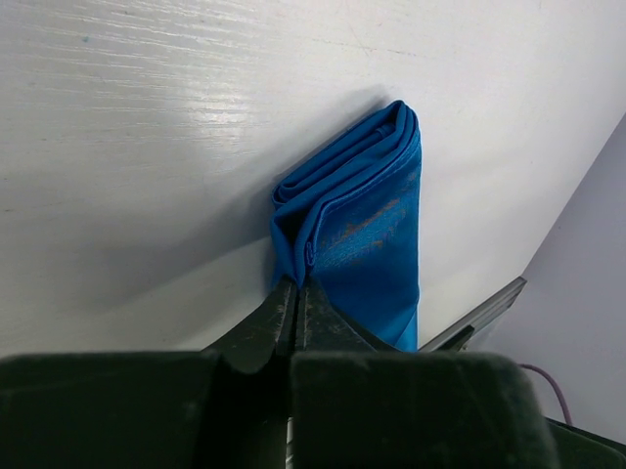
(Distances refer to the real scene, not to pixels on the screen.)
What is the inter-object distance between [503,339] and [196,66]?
2.715ft

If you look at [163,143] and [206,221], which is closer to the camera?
[163,143]

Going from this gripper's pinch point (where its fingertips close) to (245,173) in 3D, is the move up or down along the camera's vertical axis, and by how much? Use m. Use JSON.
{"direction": "up", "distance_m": 0.040}

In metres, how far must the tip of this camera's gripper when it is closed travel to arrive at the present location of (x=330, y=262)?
0.017

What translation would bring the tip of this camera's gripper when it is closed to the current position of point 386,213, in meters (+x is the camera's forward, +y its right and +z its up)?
(0.021, 0.037, 0.028)

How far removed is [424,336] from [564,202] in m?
0.623

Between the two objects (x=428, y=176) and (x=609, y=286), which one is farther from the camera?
(x=609, y=286)

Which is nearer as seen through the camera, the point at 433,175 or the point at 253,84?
the point at 253,84

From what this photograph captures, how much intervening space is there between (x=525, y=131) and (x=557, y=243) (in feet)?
1.439

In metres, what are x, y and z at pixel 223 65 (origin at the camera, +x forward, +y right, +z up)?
(0.111, -0.027, 0.051)

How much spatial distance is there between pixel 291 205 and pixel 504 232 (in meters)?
0.364

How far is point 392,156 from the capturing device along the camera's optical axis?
0.155m

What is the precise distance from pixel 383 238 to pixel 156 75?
0.114m

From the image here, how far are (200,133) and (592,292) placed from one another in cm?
72.9

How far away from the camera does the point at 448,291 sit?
0.409 metres

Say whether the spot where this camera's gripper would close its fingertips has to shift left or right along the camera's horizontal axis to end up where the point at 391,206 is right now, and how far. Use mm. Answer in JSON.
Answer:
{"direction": "right", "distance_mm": 40}

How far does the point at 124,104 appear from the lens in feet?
0.325

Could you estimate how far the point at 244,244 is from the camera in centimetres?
15.9

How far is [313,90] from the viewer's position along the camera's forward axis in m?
0.139

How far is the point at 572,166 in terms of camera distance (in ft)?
1.599

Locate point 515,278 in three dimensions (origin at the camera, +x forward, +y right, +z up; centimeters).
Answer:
(68.5, 36.1, -7.0)

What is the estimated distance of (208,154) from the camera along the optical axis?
12.4 centimetres

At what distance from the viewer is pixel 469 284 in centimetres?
45.8

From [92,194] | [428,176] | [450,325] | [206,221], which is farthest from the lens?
[450,325]

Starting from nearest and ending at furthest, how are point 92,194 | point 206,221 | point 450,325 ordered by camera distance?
1. point 92,194
2. point 206,221
3. point 450,325

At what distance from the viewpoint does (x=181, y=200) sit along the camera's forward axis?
127 mm

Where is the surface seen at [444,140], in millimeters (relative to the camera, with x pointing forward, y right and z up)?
(223, 75, 58)
